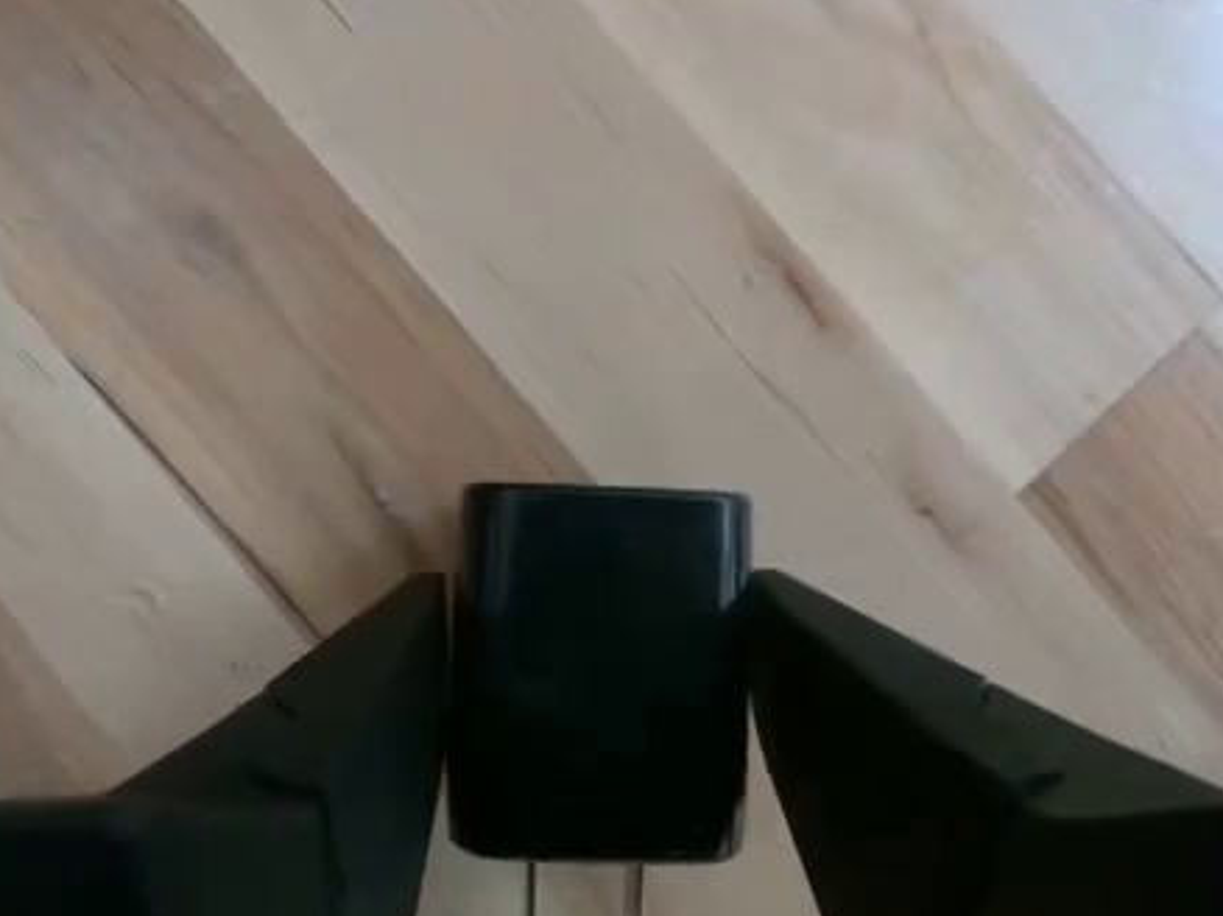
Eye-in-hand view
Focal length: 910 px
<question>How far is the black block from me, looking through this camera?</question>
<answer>9.7 centimetres</answer>
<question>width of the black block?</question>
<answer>3.2 centimetres</answer>
